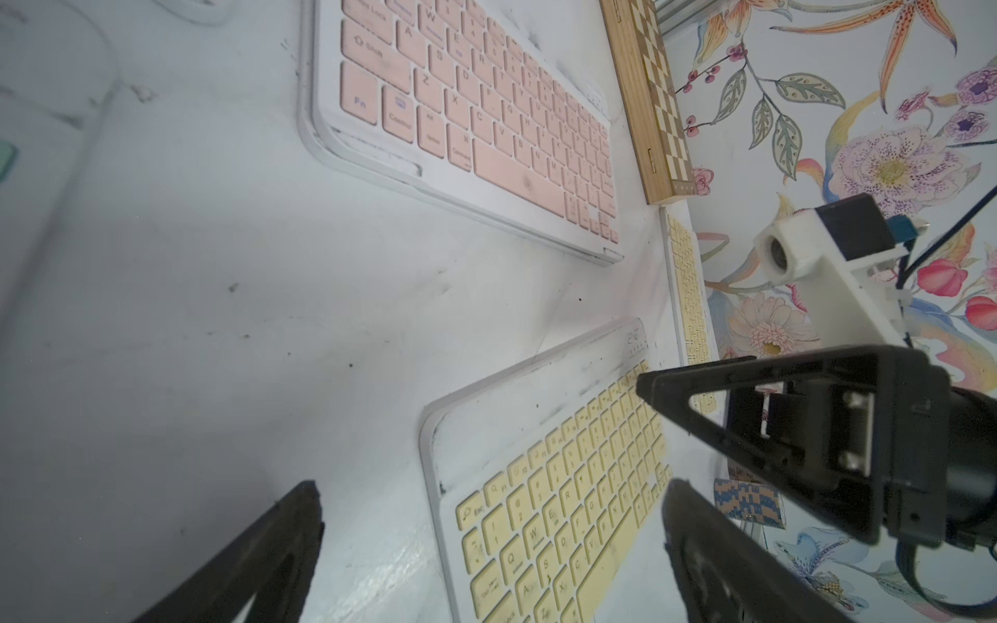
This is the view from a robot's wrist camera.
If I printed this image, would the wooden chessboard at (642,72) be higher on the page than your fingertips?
Yes.
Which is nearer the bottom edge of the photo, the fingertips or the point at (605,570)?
The point at (605,570).
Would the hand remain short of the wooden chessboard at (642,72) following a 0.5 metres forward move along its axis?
No.
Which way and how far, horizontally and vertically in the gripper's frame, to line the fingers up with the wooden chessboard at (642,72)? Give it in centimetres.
Right by 15.8 centimetres and up by 12.7 centimetres.
